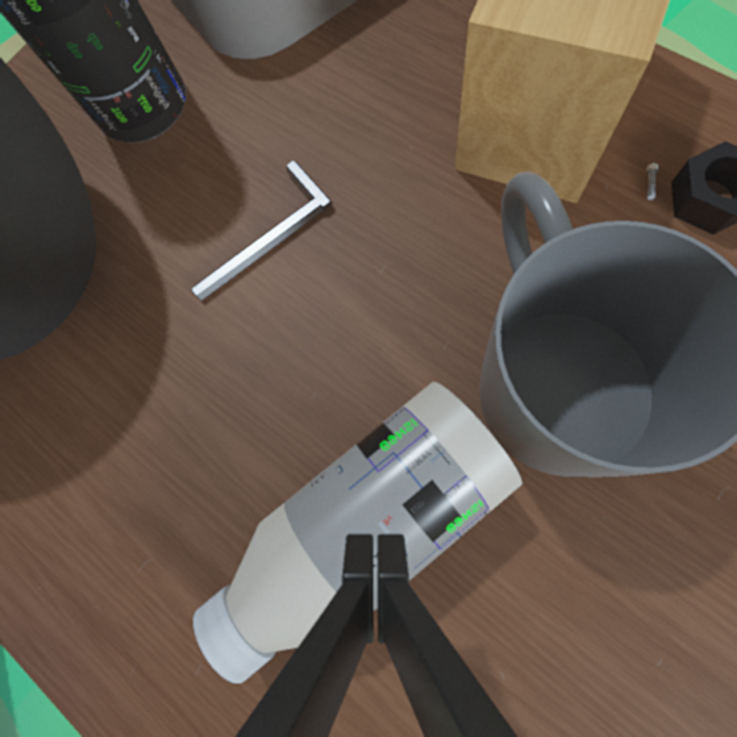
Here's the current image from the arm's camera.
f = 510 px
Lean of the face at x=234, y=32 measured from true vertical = 0 deg
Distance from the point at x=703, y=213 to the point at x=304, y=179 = 185 mm
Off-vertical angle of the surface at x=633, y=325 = 3 deg
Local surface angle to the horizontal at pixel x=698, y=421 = 88 deg
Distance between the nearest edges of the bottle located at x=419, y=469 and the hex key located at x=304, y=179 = 108 mm
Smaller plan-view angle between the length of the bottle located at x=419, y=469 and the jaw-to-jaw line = 38 deg
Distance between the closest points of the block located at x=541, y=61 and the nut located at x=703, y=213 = 38 mm
